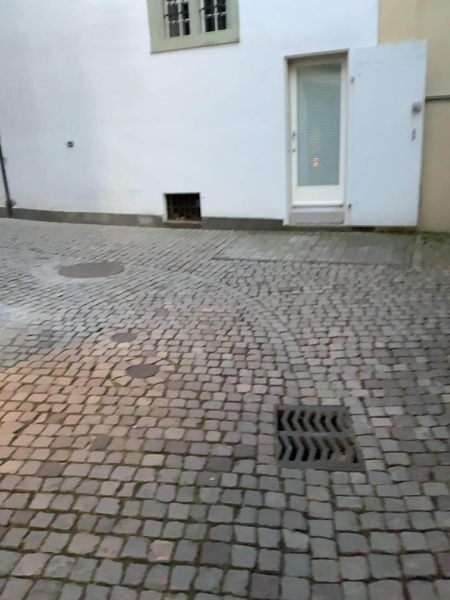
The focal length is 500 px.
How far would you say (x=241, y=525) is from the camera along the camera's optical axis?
1.85 metres

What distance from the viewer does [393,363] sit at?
3.11 metres

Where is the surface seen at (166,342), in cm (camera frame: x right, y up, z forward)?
(-41, -35, 354)

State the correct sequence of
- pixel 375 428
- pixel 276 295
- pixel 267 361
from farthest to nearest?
1. pixel 276 295
2. pixel 267 361
3. pixel 375 428

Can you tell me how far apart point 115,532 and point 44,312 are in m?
2.81

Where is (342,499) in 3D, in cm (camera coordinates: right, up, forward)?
(48, -83, 200)

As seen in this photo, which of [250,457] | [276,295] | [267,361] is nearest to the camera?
[250,457]

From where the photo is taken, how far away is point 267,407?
272cm

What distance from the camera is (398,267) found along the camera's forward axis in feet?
15.3

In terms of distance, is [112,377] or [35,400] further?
[112,377]

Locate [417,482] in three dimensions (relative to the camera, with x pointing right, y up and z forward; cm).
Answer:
(81, -79, 207)

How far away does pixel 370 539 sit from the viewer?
178cm

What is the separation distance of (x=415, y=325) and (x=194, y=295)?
1887 millimetres

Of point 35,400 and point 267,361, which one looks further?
point 267,361

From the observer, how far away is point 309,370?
10.2 feet

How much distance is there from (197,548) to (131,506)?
36cm

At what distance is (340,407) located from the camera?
2.70 meters

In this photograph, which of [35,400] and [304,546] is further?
[35,400]

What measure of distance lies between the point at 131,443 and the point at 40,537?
63 centimetres

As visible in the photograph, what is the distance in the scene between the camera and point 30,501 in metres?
2.01

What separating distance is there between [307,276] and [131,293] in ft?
5.41

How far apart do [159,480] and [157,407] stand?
24.4 inches

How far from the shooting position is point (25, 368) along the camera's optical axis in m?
3.20
